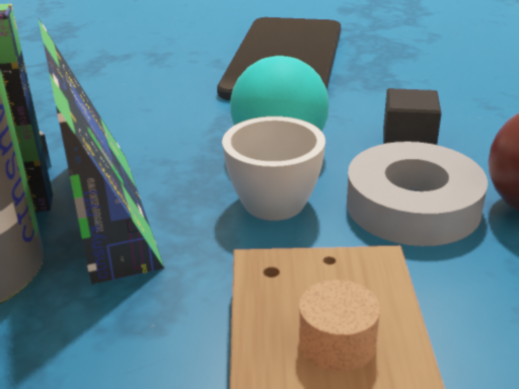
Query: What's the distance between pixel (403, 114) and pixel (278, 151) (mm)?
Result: 77
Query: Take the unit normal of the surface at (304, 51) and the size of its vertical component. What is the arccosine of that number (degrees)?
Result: 0
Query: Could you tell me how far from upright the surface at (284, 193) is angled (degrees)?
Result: 13
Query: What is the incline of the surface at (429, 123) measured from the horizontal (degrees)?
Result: 90
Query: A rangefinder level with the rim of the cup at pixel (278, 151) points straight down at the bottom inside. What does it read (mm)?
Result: 36
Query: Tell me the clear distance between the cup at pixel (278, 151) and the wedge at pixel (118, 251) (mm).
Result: 46
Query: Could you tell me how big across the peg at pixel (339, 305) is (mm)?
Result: 28
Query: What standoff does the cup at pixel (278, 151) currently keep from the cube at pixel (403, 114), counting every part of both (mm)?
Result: 56
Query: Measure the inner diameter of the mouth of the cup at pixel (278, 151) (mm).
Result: 43
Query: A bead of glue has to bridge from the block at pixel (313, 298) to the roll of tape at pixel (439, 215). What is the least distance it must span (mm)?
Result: 29
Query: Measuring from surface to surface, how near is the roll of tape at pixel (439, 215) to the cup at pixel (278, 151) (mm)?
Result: 14
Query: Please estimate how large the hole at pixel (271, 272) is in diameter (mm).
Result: 7
